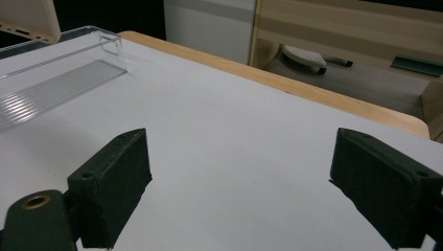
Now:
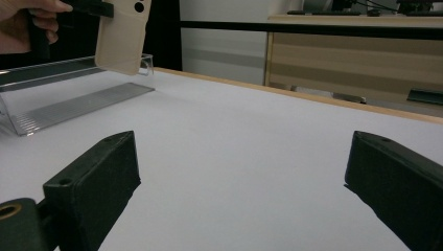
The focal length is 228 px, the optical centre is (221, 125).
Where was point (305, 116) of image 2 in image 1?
[277, 114]
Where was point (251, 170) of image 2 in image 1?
[215, 184]
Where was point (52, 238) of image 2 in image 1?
on the gripper
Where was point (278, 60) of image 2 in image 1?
[267, 14]
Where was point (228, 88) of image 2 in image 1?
[205, 70]
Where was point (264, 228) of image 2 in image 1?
out of view
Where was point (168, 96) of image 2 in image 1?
[142, 82]
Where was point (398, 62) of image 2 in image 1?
[389, 26]
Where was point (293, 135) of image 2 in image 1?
[260, 139]
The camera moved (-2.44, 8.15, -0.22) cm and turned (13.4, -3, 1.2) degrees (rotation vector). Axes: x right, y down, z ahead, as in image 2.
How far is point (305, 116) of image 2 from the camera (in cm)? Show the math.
In image 1: (277, 114)
Lens distortion: small
Corrected for the turn = (277, 114) rotated by (-13.4, 3, -1.2) degrees = (291, 167)
Disparity in y = 167 - 116 = 51 px
Pixels from centre = 167 - 125 = 42 px
Depth = (focal length * move down - pixels from centre * move ahead) / disparity = (228 * 8.15 - 42 * (-0.22)) / 51 = (1858.2 - (-9.24)) / 51 = 1867.44 / 51 = 36.6 cm
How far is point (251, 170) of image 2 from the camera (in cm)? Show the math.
In image 1: (215, 184)
Lens distortion: small
Corrected for the turn = (215, 184) rotated by (-13.4, 3, -1.2) degrees = (229, 246)
Disparity in y = 246 - 170 = 76 px
Pixels from centre = 246 - 125 = 121 px
Depth = (focal length * move down - pixels from centre * move ahead) / disparity = (228 * 8.15 - 121 * (-0.22)) / 76 = (1858.2 - (-26.62)) / 76 = 1884.82 / 76 = 24.8 cm
